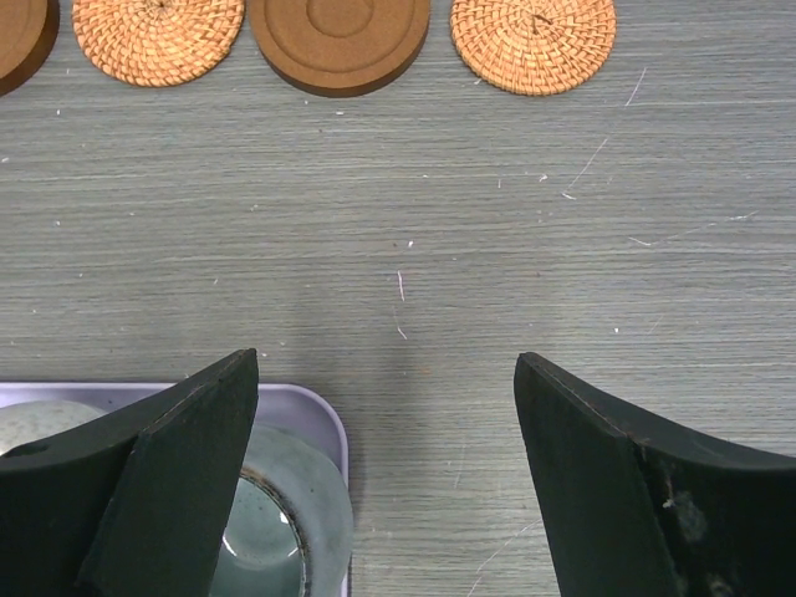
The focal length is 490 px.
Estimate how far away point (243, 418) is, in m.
0.136
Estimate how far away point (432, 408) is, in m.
0.266
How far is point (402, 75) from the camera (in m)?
0.294
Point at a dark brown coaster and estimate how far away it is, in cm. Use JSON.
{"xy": [338, 49], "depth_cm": 28.8}
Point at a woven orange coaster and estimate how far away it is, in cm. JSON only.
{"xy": [529, 46], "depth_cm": 28.9}
